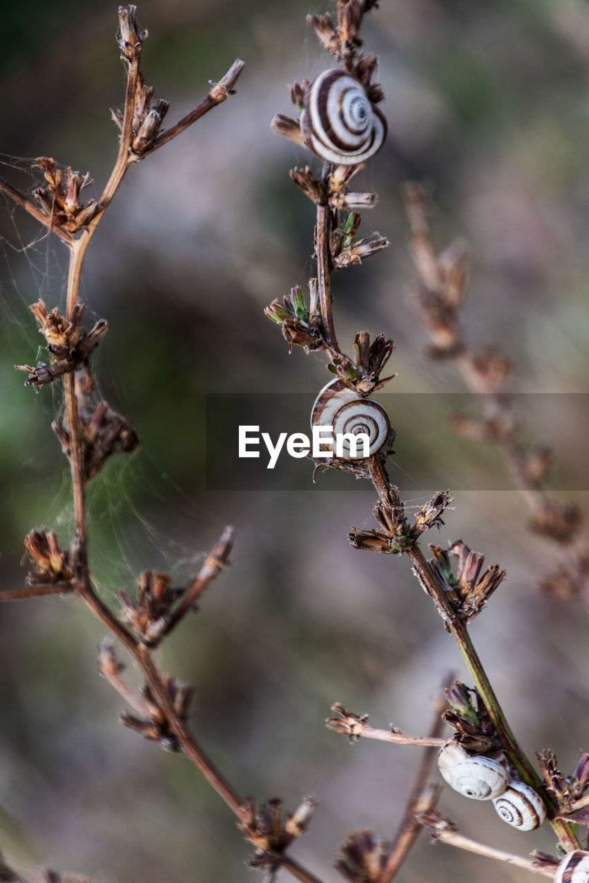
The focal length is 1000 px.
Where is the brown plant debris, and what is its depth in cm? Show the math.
Pixel: (62, 343)
Edges: (34, 388), (83, 308)
Span in the image = √((83 − 34)² + (388 − 308)²) = 94 px
Actual span ≈ 1.5 cm
Depth = focal length × actual span / span in the image = 1000 × 1.5 / 94 = 16.0 cm
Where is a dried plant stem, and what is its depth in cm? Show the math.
Pixel: (473, 663)
Edges: (372, 459), (569, 848)
Span in the image = √((569 − 372)² + (848 − 459)²) = 436 px
Actual span ≈ 6.1 cm
Depth = focal length × actual span / span in the image = 1000 × 6.1 / 436 = 14.0 cm
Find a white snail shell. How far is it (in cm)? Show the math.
Pixel: (342, 119)
Edges: (320, 73), (361, 161)
Span in the image = √((361 − 320)² + (161 − 73)²) = 97 px
Actual span ≈ 1.3 cm
Depth = focal length × actual span / span in the image = 1000 × 1.3 / 97 = 13.4 cm
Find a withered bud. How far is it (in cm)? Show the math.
Pixel: (100, 438)
Edges: (61, 447), (134, 430)
Span in the image = √((134 − 61)² + (447 − 430)²) = 75 px
Actual span ≈ 1.3 cm
Depth = focal length × actual span / span in the image = 1000 × 1.3 / 75 = 17.3 cm
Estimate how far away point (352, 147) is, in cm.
13.1
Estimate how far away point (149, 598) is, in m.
0.177
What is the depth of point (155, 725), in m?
0.182
